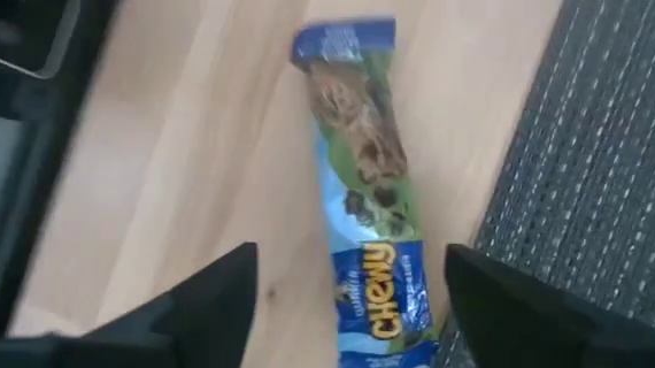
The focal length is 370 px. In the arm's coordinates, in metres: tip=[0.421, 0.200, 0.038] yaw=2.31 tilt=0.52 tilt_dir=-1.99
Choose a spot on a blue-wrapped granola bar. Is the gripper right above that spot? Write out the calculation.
Blue-wrapped granola bar: pixel (371, 219)
Spot straight below the gripper: (361, 266)
Error right in the picture ≈ 0.004 m
Error up in the picture ≈ 0.016 m
Picture right, in the arm's axes = (cos(yaw), sin(yaw)) = (cos(2.31), sin(2.31)) = (-0.674, 0.739)
Picture up, in the arm's axes = (-sin(yaw), cos(yaw)) = (-0.739, -0.674)
Move = error right × picture right + error up × picture up = 0.004 × (-0.674, 0.739) + 0.016 × (-0.739, -0.674) = (-0.015, -0.008) m
New position = tip + move = (0.421, 0.200) + (-0.015, -0.008) = (0.406, 0.192) m
Distance to move = √((-0.015)² + (-0.008)²) = 0.017 m
Lined up (within 0.02 m)? 0.017 < 0.02, so yes
